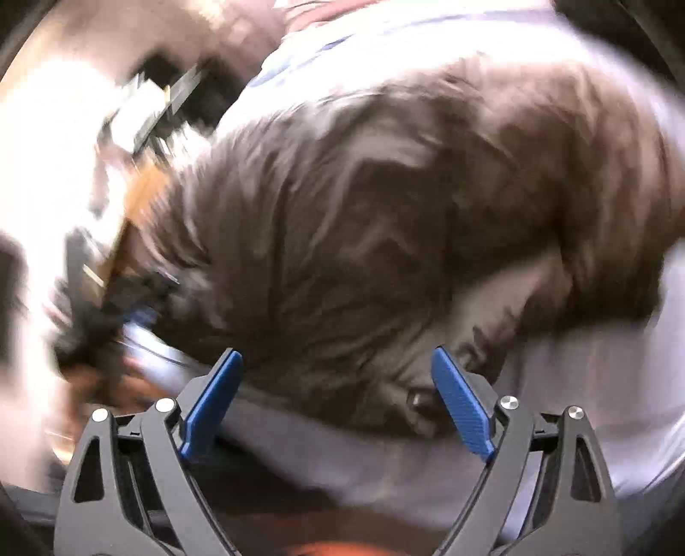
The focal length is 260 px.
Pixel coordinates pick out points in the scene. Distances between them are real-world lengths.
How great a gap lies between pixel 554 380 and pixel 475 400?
0.108m

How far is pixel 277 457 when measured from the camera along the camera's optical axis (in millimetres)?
204

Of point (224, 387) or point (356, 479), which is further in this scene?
point (356, 479)

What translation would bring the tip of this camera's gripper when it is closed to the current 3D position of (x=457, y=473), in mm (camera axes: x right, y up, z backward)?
(81, -98, -3)

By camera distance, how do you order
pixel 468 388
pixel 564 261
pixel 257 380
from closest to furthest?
pixel 468 388
pixel 564 261
pixel 257 380

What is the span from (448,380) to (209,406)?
0.312 ft

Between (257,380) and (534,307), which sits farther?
(257,380)

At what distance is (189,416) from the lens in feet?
0.224

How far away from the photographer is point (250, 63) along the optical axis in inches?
46.17

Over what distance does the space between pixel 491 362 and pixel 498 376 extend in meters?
0.013

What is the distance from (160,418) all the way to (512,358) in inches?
7.29

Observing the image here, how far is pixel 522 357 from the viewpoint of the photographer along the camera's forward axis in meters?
0.134

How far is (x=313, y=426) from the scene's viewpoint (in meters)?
0.199

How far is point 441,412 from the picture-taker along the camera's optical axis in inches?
5.90

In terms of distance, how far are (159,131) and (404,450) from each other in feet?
6.158

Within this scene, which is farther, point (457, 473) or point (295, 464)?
point (295, 464)

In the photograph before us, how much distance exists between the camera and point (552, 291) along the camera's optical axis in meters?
0.128

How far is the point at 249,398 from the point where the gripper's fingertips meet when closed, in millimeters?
165

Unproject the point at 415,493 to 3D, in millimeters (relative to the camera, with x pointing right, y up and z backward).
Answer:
(56, -156, -140)

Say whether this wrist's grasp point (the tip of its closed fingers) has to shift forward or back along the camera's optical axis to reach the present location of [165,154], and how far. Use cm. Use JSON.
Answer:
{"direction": "forward", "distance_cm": 106.4}

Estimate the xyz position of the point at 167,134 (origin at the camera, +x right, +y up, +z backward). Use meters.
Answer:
(-1.083, 0.917, -1.212)

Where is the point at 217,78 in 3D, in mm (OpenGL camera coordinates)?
(-853, 1416, -1294)

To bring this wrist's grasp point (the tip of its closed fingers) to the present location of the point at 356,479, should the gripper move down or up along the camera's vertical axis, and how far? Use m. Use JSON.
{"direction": "down", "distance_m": 0.122}

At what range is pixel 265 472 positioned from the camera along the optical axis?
7.98 inches

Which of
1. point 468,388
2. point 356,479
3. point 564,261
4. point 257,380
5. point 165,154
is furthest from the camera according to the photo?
point 165,154

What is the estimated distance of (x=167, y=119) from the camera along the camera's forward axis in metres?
1.125

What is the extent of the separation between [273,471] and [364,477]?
9.6 cm
